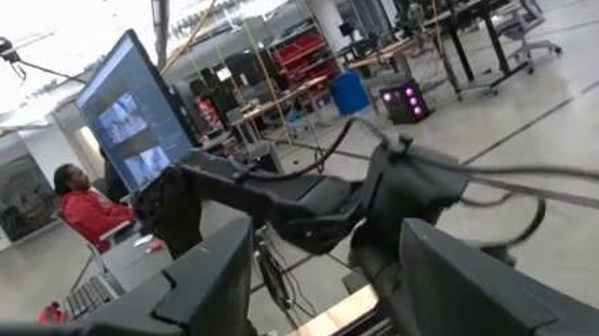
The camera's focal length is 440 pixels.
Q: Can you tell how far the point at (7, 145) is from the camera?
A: Approximately 459.8 centimeters.
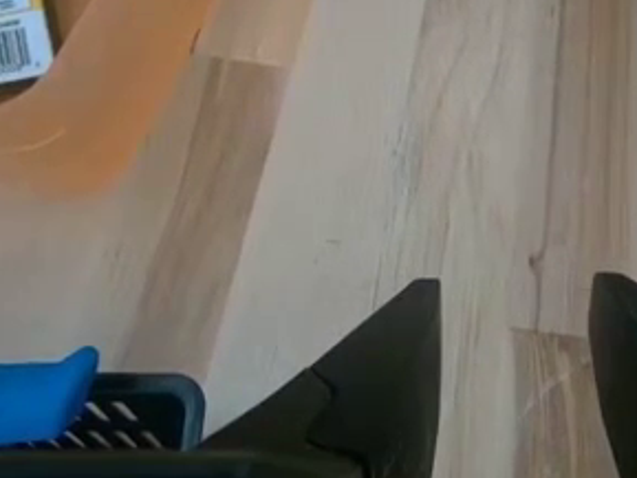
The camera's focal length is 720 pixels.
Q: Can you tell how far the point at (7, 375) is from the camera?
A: Approximately 16.1 centimeters.
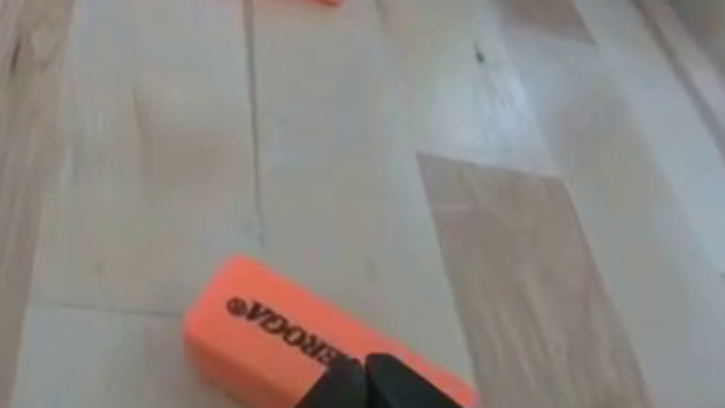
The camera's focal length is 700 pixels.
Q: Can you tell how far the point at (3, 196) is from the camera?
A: Approximately 12.6 centimeters.
